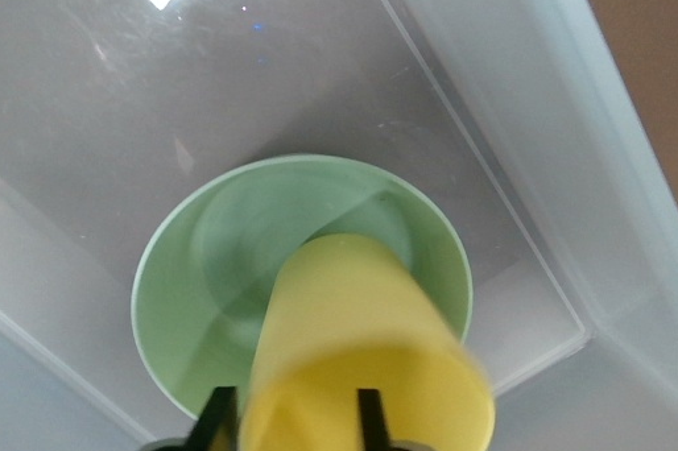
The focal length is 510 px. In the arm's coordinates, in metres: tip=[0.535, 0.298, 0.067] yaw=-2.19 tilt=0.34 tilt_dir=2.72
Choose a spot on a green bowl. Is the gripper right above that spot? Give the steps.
Green bowl: pixel (220, 285)
Going straight down, the gripper lands at: (296, 402)
Gap right in the picture ≈ -0.032 m
Gap up in the picture ≈ 0.008 m
Picture right, in the arm's axes = (cos(yaw), sin(yaw)) = (cos(-2.19), sin(-2.19)) = (-0.580, -0.814)
Picture up, in the arm's axes = (-sin(yaw), cos(yaw)) = (0.814, -0.580)
Move = gap right × picture right + gap up × picture up = -0.032 × (-0.580, -0.814) + 0.008 × (0.814, -0.580) = (0.025, 0.021) m
Target = tip + move = (0.535, 0.298) + (0.025, 0.021) = (0.560, 0.319) m
Distance to move = √(0.025² + 0.021²) = 0.033 m
Lined up (within 0.02 m)? 0.033 ≥ 0.02, so no
